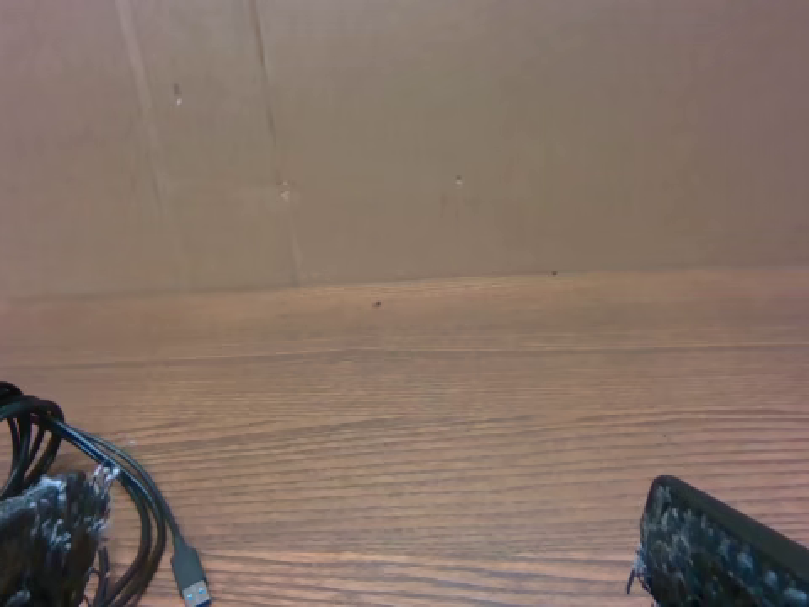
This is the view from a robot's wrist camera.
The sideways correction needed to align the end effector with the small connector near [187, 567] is 0.107 metres left.
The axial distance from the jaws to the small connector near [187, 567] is 0.140 metres.
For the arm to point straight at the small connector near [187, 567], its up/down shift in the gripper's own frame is 0.188 metres down.
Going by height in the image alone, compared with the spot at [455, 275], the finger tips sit lower.
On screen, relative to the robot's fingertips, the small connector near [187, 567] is lower.
